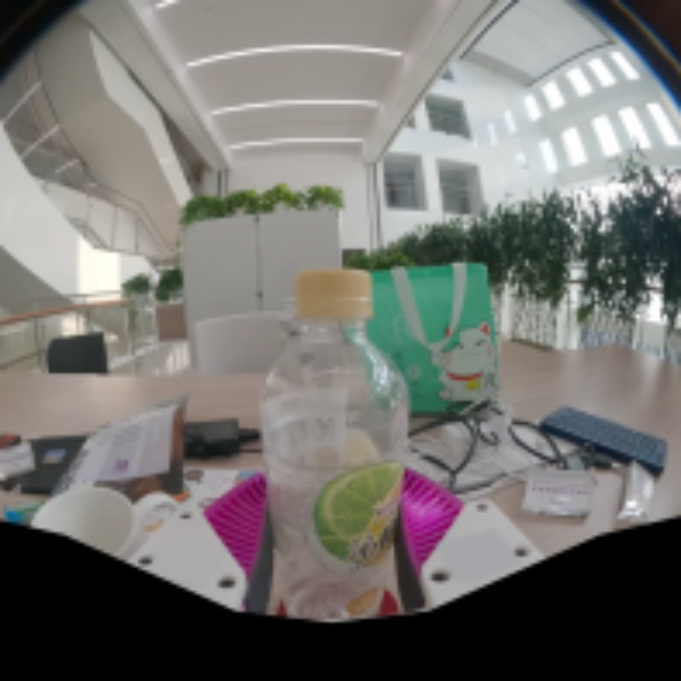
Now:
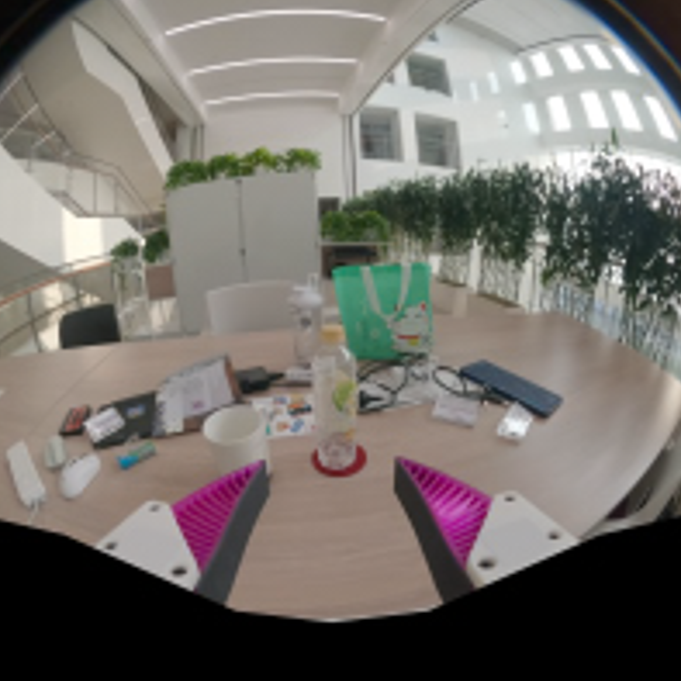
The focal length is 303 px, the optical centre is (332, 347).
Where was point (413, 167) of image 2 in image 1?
[437, 215]
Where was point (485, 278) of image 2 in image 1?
[520, 322]
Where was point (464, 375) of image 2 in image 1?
[549, 429]
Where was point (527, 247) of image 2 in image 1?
[562, 282]
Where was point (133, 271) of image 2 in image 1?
[144, 308]
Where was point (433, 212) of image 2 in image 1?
[462, 255]
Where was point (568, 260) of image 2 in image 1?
[606, 292]
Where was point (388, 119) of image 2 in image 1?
[412, 167]
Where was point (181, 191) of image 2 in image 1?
[196, 226]
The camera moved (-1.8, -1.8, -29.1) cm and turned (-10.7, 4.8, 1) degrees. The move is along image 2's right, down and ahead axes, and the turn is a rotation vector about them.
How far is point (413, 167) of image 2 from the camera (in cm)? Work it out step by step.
Match in image 1: (437, 215)
Lens distortion: too large to triangulate
Depth ≈ 620.8 cm
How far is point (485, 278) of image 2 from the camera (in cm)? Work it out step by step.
Match in image 1: (520, 322)
Lens distortion: too large to triangulate
Depth ≈ 322.2 cm
